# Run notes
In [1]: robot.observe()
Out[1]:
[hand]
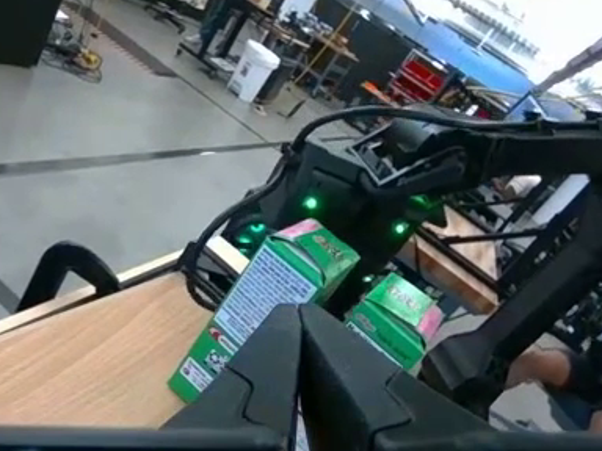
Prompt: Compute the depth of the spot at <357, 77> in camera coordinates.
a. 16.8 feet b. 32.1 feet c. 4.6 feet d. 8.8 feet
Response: a

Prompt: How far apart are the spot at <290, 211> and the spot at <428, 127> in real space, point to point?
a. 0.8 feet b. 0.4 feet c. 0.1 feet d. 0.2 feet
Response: b

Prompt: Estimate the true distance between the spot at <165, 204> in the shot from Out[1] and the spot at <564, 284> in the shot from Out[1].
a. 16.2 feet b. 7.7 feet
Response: b

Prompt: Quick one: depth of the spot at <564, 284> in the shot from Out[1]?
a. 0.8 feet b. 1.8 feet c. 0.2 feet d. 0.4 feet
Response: b

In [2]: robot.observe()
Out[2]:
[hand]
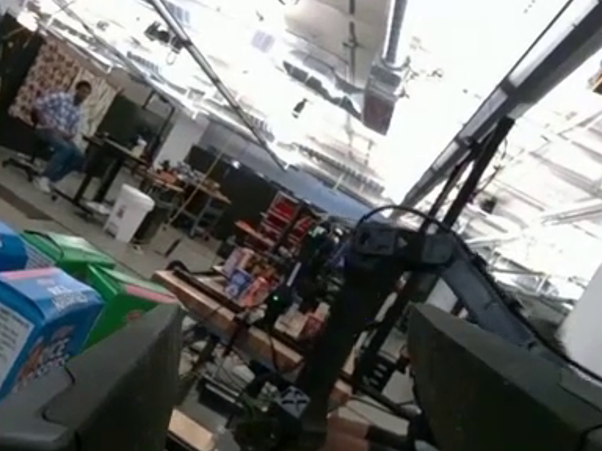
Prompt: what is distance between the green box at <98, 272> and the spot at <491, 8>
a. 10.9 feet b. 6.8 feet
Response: a

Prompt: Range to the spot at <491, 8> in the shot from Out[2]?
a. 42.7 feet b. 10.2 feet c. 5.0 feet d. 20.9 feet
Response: b

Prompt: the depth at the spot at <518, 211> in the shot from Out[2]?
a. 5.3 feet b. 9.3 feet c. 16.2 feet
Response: c

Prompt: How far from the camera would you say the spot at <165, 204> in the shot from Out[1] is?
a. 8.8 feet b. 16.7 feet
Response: a

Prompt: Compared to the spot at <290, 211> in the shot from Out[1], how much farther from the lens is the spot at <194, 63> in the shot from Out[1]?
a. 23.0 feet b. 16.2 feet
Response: b

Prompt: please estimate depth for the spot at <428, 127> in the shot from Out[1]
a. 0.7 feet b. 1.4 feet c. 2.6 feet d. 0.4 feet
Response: b

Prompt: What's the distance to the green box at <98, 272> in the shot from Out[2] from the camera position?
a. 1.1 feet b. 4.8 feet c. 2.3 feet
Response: a

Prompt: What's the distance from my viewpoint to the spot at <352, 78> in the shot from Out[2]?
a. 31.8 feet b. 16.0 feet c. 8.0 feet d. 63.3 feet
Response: b

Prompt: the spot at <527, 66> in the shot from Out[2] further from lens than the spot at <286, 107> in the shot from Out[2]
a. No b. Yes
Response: a

